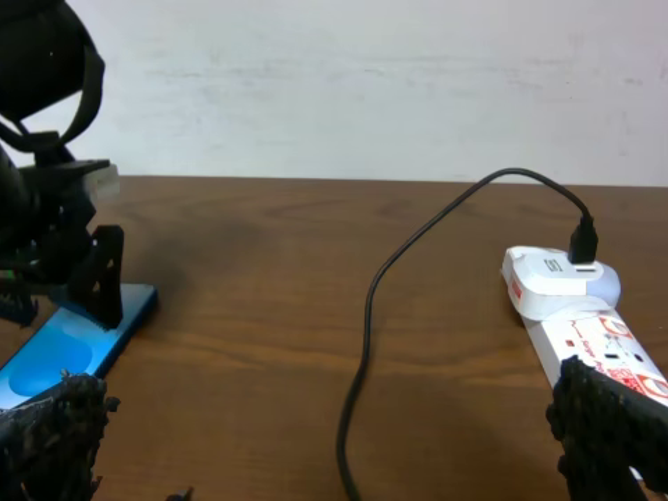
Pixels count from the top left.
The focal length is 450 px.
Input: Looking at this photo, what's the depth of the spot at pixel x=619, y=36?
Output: around 514 mm
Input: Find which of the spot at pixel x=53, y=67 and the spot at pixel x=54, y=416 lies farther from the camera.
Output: the spot at pixel x=53, y=67
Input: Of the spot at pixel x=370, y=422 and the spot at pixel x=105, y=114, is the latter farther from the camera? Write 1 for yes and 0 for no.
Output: 1
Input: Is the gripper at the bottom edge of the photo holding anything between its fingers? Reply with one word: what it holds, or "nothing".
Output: Nothing
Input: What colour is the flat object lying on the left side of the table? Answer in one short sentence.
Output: The flat object on the left is light blue.
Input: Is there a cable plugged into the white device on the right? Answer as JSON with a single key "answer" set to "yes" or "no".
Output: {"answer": "yes"}
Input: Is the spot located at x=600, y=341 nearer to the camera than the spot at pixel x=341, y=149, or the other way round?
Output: the spot located at x=600, y=341
